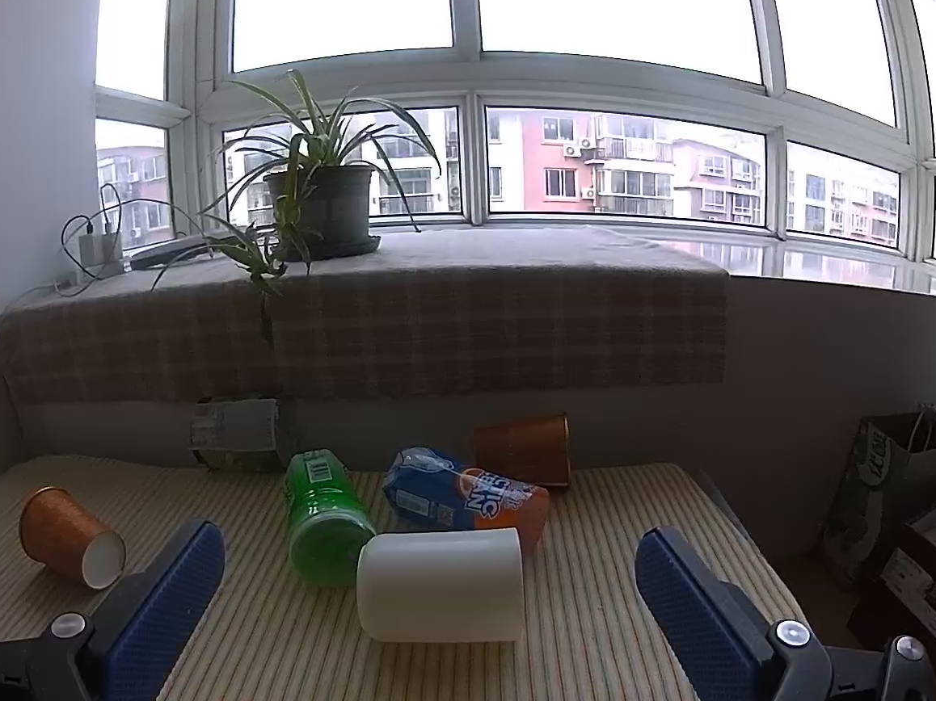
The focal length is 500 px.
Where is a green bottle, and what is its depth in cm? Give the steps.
Location: (326, 515)
Opposite edges: (287, 522), (369, 516)
Size in the image = √((369 − 287)² + (522 − 516)²) = 82 px
Physical size ≈ 5.8 cm
Distance = focal length × physical size ÷ size in the image = 500 × 5.8 ÷ 82 = 35.4 cm
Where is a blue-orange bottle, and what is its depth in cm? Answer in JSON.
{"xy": [463, 499], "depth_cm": 36.0}
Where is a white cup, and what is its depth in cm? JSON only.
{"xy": [440, 584], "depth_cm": 26.6}
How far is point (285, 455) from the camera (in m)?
0.493
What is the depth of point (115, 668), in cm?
5.7
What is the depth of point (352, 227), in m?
0.616
